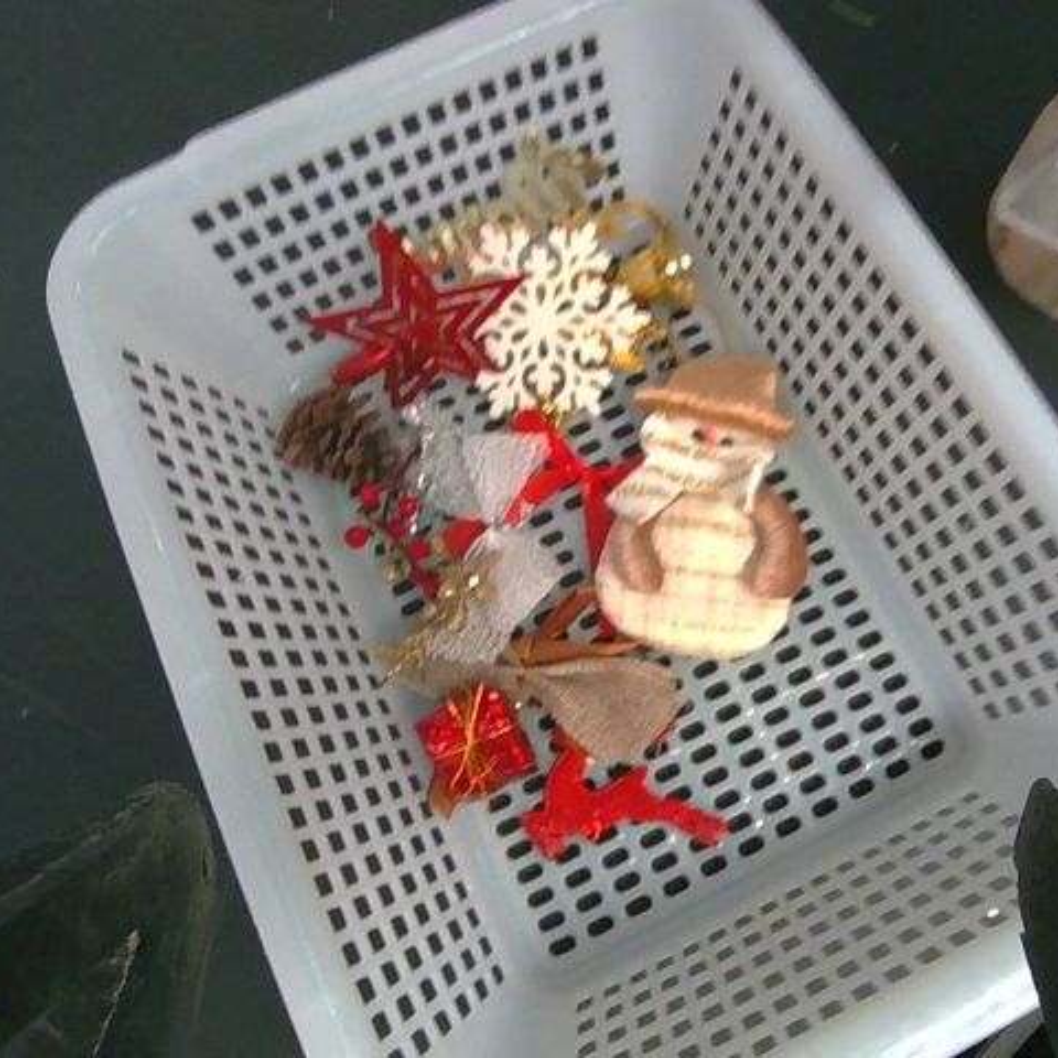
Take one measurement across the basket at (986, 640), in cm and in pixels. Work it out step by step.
Actual size ≈ 26.7 cm
Edges: (198, 756), (1036, 394)
Size in pixels = √((1036 - 198)² + (756 - 394)²) = 913 px
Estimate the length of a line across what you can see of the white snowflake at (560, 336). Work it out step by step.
Actual size ≈ 7.5 cm
Edges: (558, 228), (562, 411)
Size in pixels = √((562 - 558)² + (411 - 228)²) = 183 px
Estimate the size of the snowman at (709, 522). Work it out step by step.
Actual size ≈ 12.6 cm
Edges: (687, 653), (738, 356)
Size in pixels = √((738 - 687)² + (653 - 356)²) = 301 px
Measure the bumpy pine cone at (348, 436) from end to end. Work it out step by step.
Actual size ≈ 4.4 cm
Edges: (290, 414), (397, 455)
Size in pixels = √((397 - 290)² + (455 - 414)²) = 115 px
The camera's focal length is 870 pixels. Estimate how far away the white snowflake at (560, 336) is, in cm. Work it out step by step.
Depth = focal length · actual size / size in pixels = 870 · 7.5 / 183 = 35.7 cm
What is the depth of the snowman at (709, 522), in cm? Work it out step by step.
Depth = focal length · actual size / size in pixels = 870 · 12.6 / 301 = 36.4 cm
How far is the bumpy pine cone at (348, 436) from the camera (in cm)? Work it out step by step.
Depth = focal length · actual size / size in pixels = 870 · 4.4 / 115 = 33.3 cm
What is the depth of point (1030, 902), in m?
0.092
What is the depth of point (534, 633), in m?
0.345
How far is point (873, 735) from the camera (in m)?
0.335
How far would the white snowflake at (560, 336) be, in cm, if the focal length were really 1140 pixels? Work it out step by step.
Depth = focal length · actual size / size in pixels = 1140 · 7.5 / 183 = 46.7 cm
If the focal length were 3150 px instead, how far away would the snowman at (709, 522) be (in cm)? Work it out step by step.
Depth = focal length · actual size / size in pixels = 3150 · 12.6 / 301 = 131.9 cm
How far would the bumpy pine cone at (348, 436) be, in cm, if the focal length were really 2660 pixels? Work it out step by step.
Depth = focal length · actual size / size in pixels = 2660 · 4.4 / 115 = 101.8 cm
